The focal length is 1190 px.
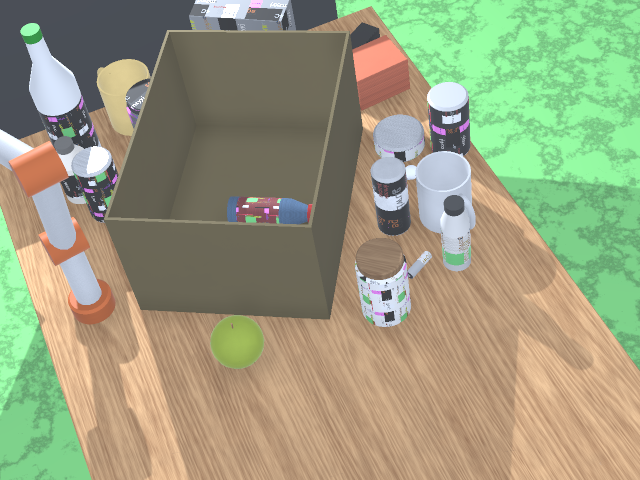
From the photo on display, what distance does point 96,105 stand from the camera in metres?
2.467

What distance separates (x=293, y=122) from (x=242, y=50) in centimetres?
17.6

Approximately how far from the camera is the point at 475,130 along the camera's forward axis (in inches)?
116.79

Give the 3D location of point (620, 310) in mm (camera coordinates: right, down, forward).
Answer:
(650, 152, 2580)

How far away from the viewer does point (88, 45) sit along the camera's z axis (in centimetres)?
235.3

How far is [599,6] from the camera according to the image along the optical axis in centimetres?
319.6

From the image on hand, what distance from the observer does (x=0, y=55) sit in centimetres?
228.8

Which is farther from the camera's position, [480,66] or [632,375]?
[480,66]

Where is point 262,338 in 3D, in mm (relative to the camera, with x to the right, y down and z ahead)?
(-84, 144, 1743)

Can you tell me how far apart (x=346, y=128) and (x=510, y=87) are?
1264 millimetres

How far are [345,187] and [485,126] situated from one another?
1.156m

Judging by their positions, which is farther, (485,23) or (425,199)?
(485,23)

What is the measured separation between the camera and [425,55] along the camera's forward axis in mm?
3159

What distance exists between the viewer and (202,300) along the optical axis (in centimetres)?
181.3

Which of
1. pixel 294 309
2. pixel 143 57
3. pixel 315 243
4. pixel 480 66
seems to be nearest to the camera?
pixel 315 243

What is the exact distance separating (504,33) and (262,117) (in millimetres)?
1310

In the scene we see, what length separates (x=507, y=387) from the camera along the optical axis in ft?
5.548
